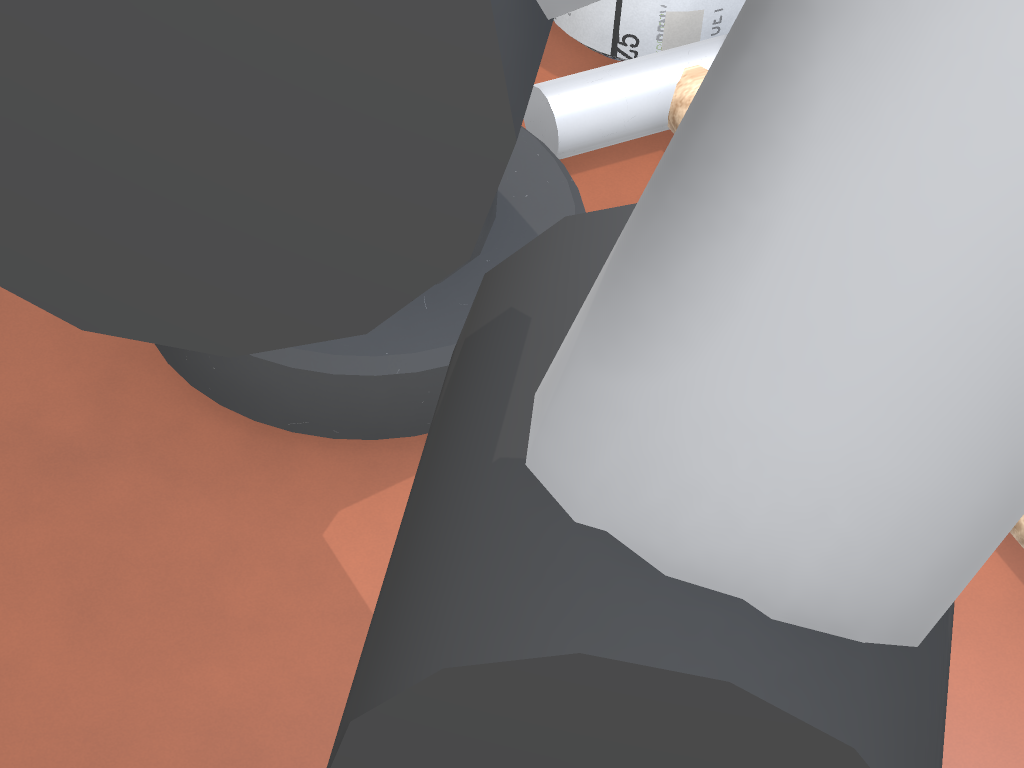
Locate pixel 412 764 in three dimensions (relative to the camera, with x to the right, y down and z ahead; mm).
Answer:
(-16, 63, 399)

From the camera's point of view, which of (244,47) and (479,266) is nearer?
(244,47)

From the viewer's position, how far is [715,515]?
37.2 cm

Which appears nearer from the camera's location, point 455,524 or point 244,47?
point 244,47

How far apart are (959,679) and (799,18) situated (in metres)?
0.382

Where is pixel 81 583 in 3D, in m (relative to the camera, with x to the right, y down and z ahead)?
(-0.122, 0.056, 0.686)

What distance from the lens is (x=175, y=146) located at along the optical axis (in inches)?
13.39

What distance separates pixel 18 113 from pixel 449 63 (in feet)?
0.212

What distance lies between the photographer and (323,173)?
0.338 meters

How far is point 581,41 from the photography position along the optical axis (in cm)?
87.2

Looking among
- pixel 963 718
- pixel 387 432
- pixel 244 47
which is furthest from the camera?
pixel 387 432

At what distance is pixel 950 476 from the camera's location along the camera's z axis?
358 millimetres

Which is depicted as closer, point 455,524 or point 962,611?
point 455,524

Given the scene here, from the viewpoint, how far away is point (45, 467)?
2.352 ft

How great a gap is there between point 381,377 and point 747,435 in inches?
14.05

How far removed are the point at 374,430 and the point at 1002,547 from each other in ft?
0.622

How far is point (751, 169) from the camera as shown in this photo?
1.129ft

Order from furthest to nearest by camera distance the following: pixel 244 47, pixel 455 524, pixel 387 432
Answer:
pixel 387 432, pixel 455 524, pixel 244 47

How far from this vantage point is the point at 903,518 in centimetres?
36.5

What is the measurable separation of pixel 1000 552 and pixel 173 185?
0.425 metres

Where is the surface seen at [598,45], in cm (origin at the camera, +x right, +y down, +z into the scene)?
(3.1, -12.1, 86.8)

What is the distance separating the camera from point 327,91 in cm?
32.8

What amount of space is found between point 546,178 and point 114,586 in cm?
19.4
